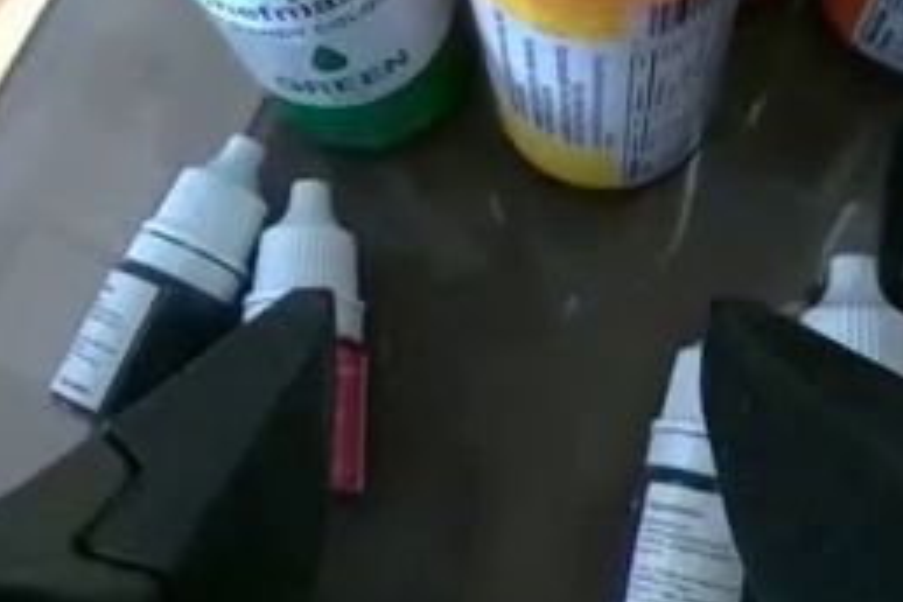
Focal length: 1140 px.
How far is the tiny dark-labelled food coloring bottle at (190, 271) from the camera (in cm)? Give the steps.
Actual span ≈ 4.2 cm
Edge pixels: (98, 410), (257, 171)
Span in the image = √((257 − 98)² + (410 − 171)²) = 287 px
Depth = focal length × actual span / span in the image = 1140 × 4.2 / 287 = 16.7 cm
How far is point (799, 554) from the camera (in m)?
0.085
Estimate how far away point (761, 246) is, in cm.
17.4
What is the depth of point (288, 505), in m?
0.084
